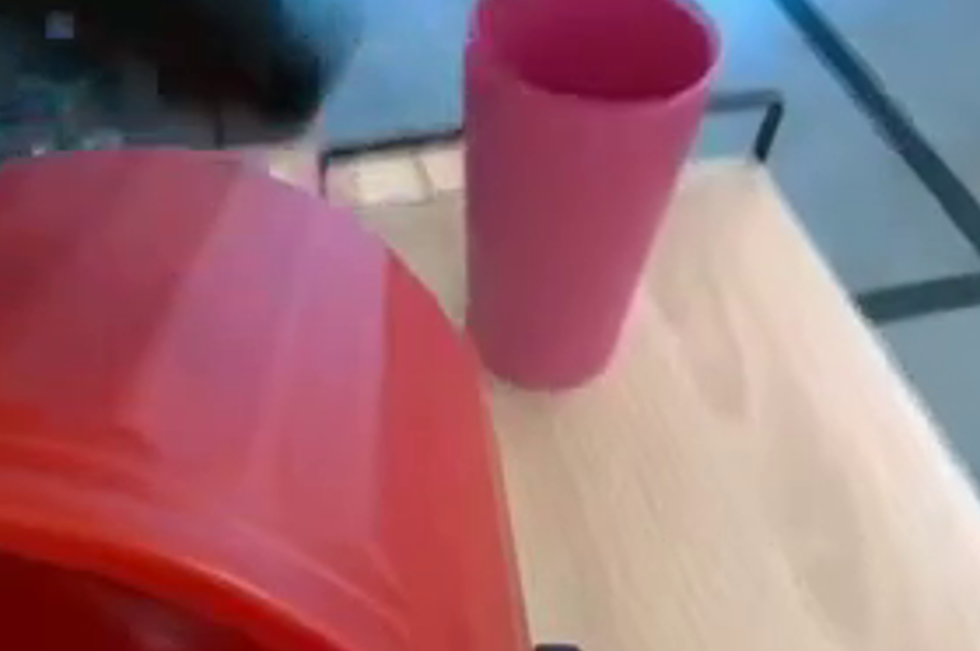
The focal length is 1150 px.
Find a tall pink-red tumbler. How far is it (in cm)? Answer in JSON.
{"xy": [589, 40], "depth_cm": 37.7}
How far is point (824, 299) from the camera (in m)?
0.466
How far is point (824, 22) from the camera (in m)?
2.342
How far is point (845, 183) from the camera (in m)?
2.045
